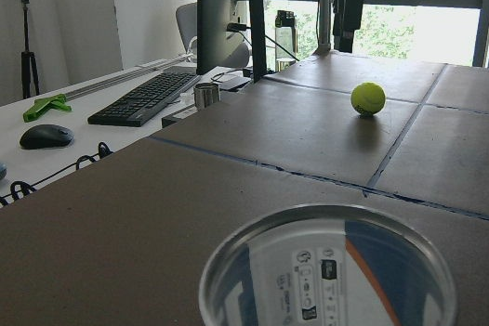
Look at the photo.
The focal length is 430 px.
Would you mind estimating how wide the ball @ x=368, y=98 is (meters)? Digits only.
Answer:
0.066
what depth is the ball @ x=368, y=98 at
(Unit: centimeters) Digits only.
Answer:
83.3
